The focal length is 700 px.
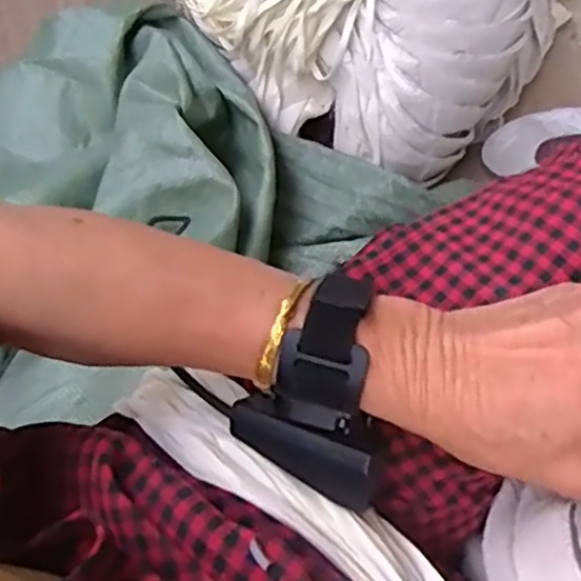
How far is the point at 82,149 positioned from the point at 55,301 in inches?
23.25

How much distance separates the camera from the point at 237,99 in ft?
2.440

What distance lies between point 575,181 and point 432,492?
17.1 cm

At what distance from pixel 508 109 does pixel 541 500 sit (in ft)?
1.991

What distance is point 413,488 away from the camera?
360 millimetres

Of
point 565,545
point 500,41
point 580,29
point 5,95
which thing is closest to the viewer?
point 565,545

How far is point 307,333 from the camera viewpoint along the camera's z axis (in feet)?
0.967

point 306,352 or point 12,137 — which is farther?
point 12,137

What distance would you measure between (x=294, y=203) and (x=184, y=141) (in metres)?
0.160

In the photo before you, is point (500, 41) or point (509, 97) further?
point (509, 97)

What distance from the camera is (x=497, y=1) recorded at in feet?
2.145

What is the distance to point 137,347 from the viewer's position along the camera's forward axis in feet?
1.019

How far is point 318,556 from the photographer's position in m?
0.318

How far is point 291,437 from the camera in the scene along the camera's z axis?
331 millimetres

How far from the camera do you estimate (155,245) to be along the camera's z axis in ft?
1.028

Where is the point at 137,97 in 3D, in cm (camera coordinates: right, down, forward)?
(-16.6, -21.1, 74.0)

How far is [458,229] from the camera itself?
37.2cm

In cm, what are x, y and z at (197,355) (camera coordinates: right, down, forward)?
(-4.0, 2.5, 31.1)

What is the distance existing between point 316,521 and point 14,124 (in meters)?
0.671

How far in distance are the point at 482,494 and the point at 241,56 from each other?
559mm

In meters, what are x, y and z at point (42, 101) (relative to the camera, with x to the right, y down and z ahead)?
(-0.295, -0.226, 0.810)

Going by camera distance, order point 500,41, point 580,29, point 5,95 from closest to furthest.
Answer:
point 500,41
point 5,95
point 580,29
